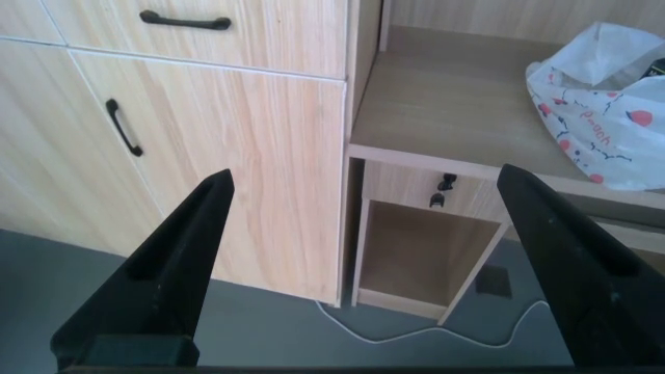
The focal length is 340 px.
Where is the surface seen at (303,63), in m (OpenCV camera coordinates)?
(-0.037, -0.176, 0.452)

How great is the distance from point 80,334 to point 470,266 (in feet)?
2.708

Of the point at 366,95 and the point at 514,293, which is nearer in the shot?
the point at 366,95

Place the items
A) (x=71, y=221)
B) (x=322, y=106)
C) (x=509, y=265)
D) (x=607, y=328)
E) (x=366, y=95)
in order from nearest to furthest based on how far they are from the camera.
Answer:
(x=607, y=328) < (x=322, y=106) < (x=366, y=95) < (x=71, y=221) < (x=509, y=265)

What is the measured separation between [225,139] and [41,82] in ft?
1.092

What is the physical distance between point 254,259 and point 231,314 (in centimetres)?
26.6

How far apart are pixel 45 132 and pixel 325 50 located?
629 mm

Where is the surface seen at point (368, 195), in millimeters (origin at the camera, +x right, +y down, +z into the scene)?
(67, -1, 633)

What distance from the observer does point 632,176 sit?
46.2 centimetres

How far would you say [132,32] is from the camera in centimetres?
47.0

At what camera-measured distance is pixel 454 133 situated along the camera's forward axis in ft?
1.837

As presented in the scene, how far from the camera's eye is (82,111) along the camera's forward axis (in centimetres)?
61.0

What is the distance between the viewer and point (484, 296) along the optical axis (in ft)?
3.531

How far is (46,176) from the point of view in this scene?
2.681 feet

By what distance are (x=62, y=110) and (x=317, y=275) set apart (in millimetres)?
637

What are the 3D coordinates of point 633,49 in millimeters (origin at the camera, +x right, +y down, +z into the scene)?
(502, -246, 565)

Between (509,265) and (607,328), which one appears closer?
(607,328)

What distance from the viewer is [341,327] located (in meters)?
1.018

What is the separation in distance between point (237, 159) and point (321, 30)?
11.42 inches

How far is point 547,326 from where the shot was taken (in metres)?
1.021

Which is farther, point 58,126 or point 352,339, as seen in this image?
point 352,339

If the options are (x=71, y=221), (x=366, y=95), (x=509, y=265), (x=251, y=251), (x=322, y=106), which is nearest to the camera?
(x=322, y=106)

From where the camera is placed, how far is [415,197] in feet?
1.993
